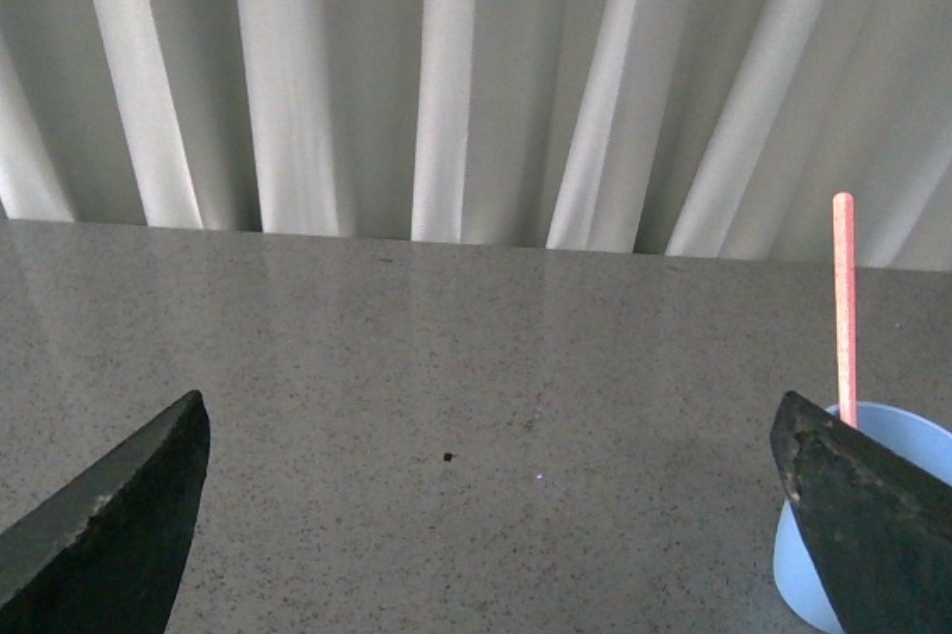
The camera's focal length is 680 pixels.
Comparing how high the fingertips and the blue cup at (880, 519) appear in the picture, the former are higher.
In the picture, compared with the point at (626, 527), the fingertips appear higher.
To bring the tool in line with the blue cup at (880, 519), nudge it right.
